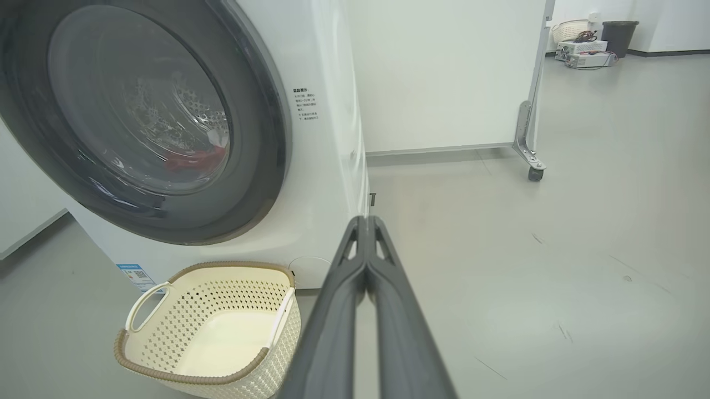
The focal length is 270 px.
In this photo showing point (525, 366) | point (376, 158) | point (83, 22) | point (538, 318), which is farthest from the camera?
point (376, 158)

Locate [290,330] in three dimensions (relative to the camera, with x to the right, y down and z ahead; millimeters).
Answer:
(-104, 220, 451)

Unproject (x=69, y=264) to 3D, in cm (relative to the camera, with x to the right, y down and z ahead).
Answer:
(-88.2, 20.8, 81.4)

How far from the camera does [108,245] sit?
54.0cm

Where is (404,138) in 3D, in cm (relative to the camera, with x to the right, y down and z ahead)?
(18.5, -21.3, 98.8)

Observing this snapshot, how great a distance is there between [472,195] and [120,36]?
0.871 meters

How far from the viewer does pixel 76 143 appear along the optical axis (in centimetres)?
42.0

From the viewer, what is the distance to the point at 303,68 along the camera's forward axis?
337mm

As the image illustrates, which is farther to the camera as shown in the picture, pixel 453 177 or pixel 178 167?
pixel 453 177

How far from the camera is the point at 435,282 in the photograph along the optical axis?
0.599 metres

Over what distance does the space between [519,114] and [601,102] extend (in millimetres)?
855

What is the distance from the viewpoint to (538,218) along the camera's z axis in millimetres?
728

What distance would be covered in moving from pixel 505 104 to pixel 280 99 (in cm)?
82.7

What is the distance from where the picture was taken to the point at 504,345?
471 mm

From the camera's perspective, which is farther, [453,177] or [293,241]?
[453,177]

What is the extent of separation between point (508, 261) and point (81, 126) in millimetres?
853

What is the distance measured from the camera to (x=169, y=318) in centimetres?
50.0

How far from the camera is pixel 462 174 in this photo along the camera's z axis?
0.952 m

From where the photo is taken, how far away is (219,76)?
329 mm

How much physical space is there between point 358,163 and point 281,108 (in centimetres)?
27.8

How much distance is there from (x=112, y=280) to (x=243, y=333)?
0.479 m

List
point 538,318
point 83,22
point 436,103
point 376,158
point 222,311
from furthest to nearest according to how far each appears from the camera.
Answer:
point 376,158
point 436,103
point 222,311
point 538,318
point 83,22

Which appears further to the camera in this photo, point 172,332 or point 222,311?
point 222,311
